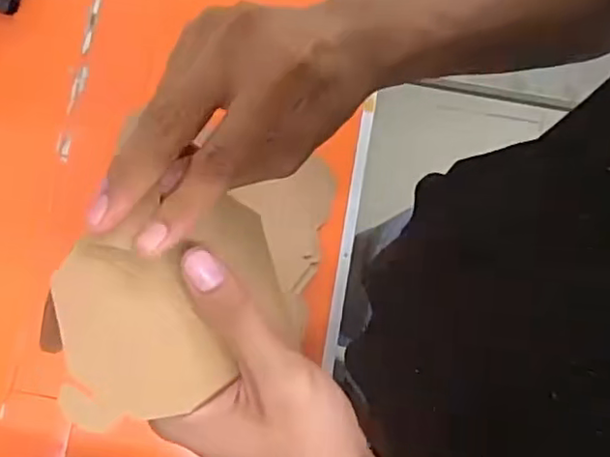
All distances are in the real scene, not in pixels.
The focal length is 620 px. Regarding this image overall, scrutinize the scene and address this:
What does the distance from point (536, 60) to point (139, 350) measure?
0.316 meters

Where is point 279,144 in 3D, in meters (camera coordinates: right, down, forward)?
(-0.013, -0.037, 0.276)

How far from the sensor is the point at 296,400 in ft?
0.836

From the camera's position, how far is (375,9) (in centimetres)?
33.5

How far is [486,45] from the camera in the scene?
384 millimetres

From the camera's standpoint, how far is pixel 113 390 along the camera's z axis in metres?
0.238

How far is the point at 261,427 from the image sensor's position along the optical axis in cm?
25.1

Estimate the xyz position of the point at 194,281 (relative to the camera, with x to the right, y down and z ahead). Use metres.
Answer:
(-0.049, 0.023, 0.262)

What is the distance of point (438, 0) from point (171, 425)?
10.52 inches

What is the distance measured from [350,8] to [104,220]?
171 millimetres

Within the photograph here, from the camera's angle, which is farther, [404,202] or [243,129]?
[404,202]

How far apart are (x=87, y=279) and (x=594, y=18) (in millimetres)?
344

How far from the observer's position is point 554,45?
1.364 ft

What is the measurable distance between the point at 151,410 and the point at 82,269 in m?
0.066

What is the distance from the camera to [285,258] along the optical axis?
674 millimetres

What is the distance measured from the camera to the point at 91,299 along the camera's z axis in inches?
9.89

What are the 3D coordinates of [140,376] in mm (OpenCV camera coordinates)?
(-69, 62, 249)

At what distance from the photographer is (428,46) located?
34.5 centimetres

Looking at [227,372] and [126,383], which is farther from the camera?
[227,372]

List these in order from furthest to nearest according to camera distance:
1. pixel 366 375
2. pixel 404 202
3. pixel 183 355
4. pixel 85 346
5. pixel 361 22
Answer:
pixel 404 202 → pixel 366 375 → pixel 361 22 → pixel 183 355 → pixel 85 346

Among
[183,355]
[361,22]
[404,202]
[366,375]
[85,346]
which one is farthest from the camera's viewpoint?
[404,202]

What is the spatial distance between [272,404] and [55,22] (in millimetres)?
755

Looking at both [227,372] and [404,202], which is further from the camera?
[404,202]
